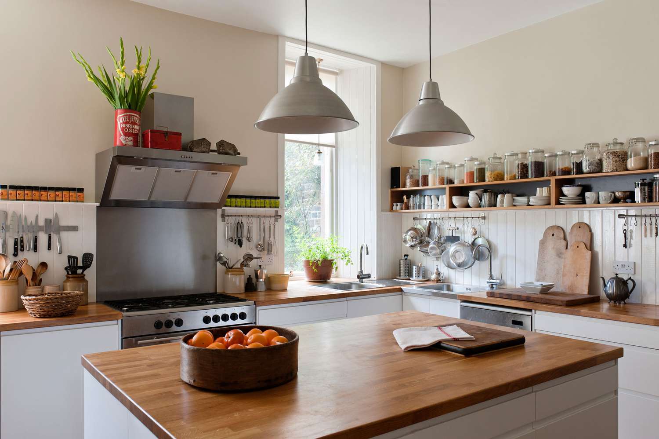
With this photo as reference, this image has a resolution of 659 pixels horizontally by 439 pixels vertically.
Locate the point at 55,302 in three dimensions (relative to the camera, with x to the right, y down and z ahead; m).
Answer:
(-1.56, 0.47, 2.80)

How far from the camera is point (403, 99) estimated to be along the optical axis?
17.8 ft

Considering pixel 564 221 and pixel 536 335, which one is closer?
pixel 536 335

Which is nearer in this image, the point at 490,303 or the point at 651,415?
the point at 651,415

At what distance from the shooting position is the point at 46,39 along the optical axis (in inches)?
134

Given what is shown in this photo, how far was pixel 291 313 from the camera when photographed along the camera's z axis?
378 centimetres

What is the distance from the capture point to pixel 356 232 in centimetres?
523

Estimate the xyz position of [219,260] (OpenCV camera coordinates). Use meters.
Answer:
(-0.90, 0.34, 4.02)

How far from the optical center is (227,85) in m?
4.23

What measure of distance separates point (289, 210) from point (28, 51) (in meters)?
2.56

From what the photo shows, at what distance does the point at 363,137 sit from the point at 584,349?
3.49 m

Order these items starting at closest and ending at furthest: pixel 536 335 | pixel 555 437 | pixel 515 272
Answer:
1. pixel 555 437
2. pixel 536 335
3. pixel 515 272

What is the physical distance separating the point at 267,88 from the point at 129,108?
1411mm

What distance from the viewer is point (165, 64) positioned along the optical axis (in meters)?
3.90

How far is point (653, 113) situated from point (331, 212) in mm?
3041

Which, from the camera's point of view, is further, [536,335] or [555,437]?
[536,335]

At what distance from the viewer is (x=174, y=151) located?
336 centimetres

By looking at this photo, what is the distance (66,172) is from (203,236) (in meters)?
1.11

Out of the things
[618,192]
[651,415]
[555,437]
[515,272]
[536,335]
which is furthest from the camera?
[515,272]

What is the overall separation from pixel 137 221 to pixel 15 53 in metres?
1.38

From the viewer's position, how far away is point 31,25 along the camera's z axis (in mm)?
3354

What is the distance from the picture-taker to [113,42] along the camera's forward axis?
12.0ft

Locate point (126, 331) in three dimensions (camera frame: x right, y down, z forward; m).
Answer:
(-1.25, 0.69, 3.03)
